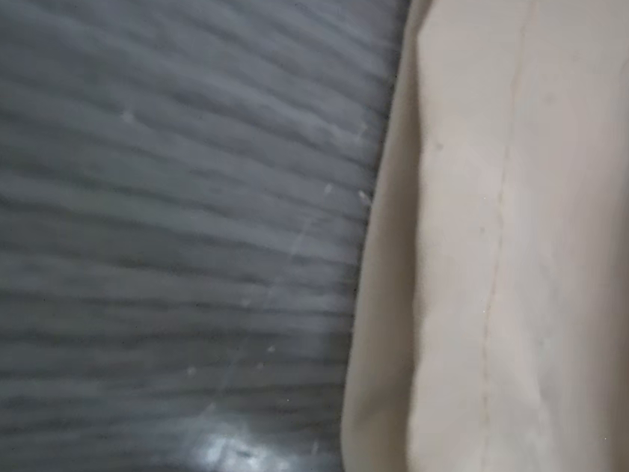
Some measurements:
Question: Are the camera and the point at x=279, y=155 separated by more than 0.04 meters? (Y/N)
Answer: Y

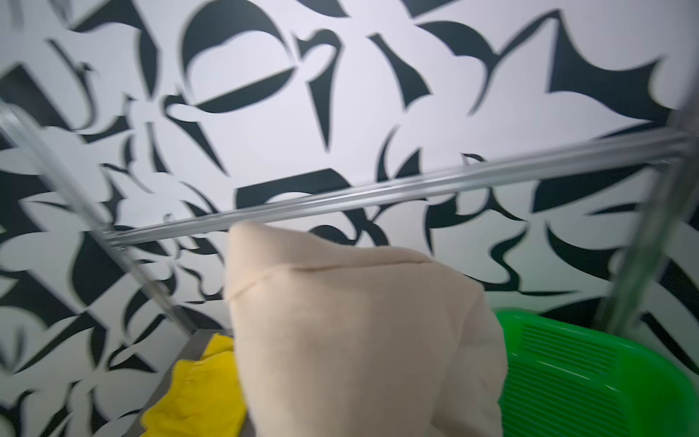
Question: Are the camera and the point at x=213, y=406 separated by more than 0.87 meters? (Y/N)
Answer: N

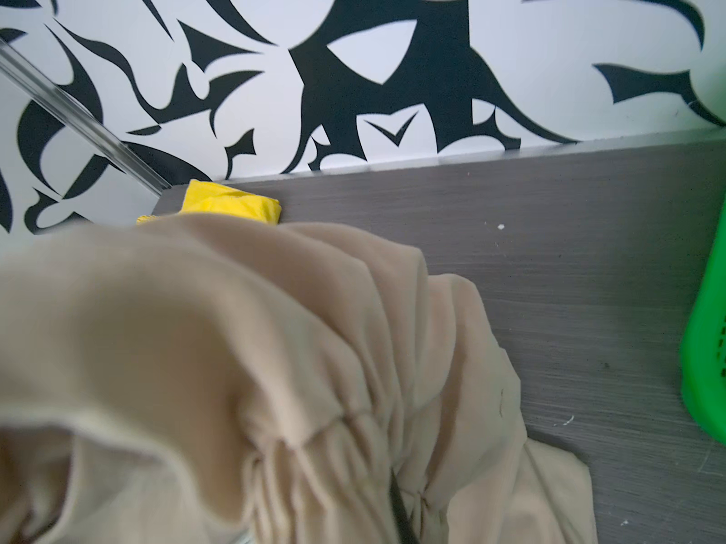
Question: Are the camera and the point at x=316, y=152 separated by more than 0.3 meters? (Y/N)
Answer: Y

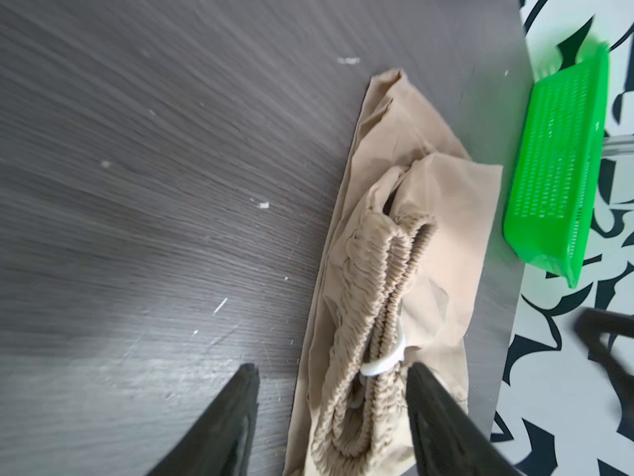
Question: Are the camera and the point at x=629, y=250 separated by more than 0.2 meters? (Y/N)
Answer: Y

